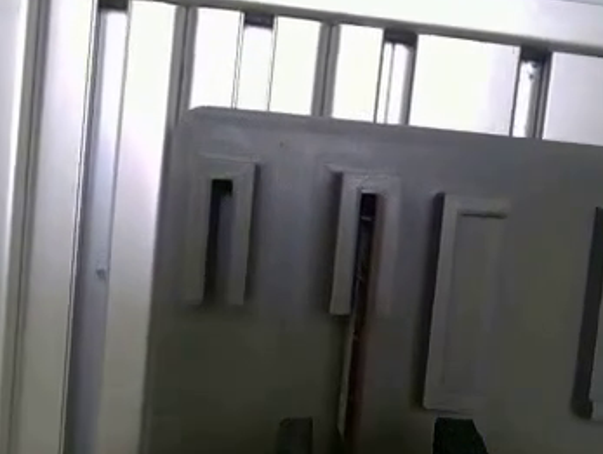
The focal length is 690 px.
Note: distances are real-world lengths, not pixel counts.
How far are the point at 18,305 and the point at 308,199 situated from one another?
0.284ft

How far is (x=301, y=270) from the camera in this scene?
0.602ft

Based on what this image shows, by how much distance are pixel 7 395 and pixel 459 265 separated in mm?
131

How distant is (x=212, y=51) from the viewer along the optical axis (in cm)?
19.1

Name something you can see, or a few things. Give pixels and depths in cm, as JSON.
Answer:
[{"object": "ram", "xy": [355, 303], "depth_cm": 18.1}]

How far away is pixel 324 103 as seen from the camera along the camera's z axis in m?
0.193

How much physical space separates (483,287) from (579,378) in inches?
1.59

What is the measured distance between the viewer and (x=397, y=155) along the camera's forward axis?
18.3 cm

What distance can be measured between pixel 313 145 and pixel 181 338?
0.063 metres

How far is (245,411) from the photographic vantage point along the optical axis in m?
0.186

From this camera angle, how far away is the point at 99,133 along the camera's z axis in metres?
0.191

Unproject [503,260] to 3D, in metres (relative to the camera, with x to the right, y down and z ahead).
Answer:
(0.055, 0.009, 0.185)

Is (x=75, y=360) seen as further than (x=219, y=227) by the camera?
Yes

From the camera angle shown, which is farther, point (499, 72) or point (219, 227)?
point (499, 72)

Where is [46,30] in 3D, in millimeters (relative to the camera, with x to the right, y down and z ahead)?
(-69, -53, 189)

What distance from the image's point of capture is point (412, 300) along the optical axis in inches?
7.27

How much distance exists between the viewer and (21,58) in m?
0.189
